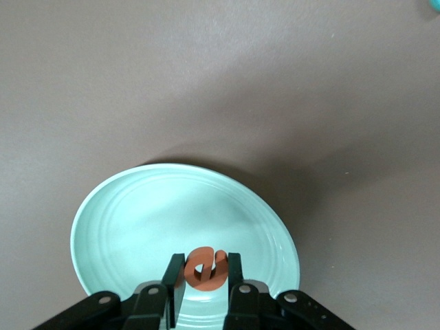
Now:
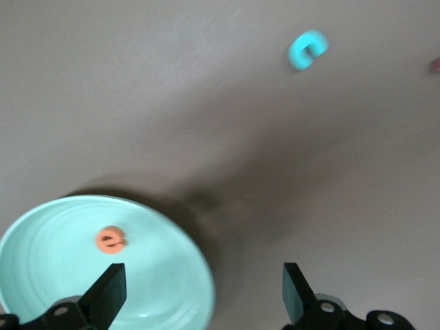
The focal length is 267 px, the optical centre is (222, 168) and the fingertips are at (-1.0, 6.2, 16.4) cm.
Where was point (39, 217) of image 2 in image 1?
[116, 186]
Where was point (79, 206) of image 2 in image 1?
[157, 176]
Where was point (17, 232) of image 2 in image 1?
[93, 201]
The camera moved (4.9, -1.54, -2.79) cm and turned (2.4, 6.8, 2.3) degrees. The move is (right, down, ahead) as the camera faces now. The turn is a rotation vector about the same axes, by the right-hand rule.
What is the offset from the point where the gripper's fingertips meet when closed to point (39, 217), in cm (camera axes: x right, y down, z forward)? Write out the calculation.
In image 1: (116, 186)
Lens distortion: small
Corrected for the turn = (116, 186) rotated by (-2.4, -6.8, -2.3) degrees = (78, 204)
Parallax in x = 78 − 39 = 39 px
Pixels from centre = 78 − 222 = -144 px
Depth = (focal length × move right − pixels from centre × move ahead) ÷ parallax = (267 × 4.9 − (-144) × (-2.79)) ÷ 39 = (1308.3 − 401.76) ÷ 39 = 906.54 ÷ 39 = 23.2 cm
Right of the camera ≈ -16.0 cm
Down from the camera ≈ 4.4 cm
From the fingertips = (right, down, depth) − fingertips = (-16.0, 4.4, 23.2) − (-1.0, 6.2, 16.4) = (-15.0, -1.8, 6.8) cm
Between the fingers? no
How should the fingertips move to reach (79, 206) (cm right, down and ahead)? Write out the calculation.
In image 1: (157, 176)
Lens distortion: small
Corrected for the turn = (157, 176) rotated by (-2.4, -6.8, -2.3) degrees = (123, 191)
Parallax in x = 123 − 79 = 44 px
Pixels from centre = 123 − 222 = -99 px
Depth = (focal length × move right − pixels from centre × move ahead) ÷ parallax = (267 × 4.9 − (-99) × (-2.79)) ÷ 44 = (1308.3 − 276.21) ÷ 44 = 1032.09 ÷ 44 = 23.5 cm
Right of the camera = (x − centre x) × depth ÷ focal length = (79 − 222) × 23.5 ÷ 267 = -12.6 cm
Down from the camera = (y − centre y) × depth ÷ focal length = (206 − 168) × 23.5 ÷ 267 = 3.3 cm
From the fingertips = (right, down, depth) − fingertips = (-12.6, 3.3, 23.5) − (-1.0, 6.2, 16.4) = (-11.6, -2.9, 7.1) cm
Between the fingers? no
